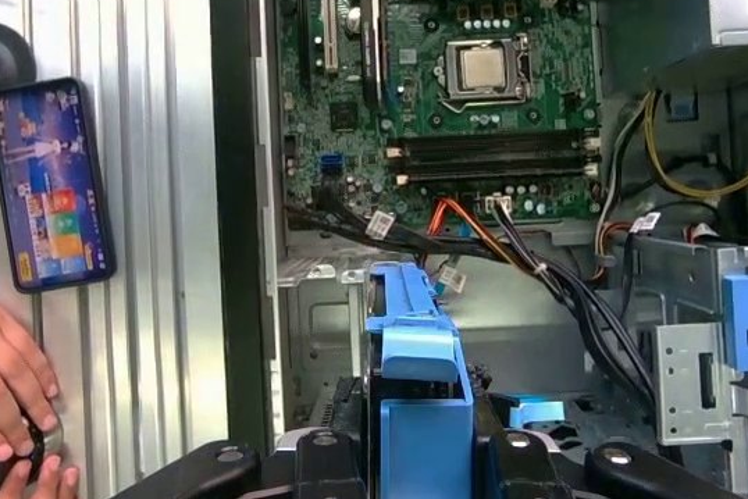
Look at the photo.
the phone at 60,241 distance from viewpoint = 44 cm
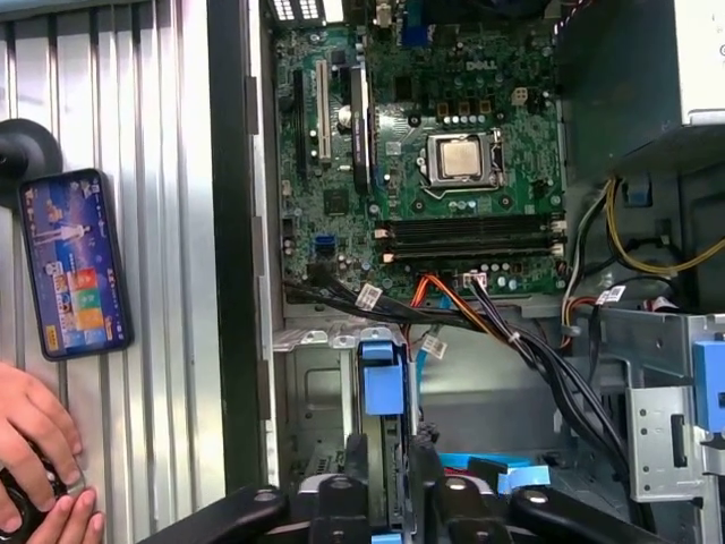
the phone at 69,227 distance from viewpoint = 40 cm
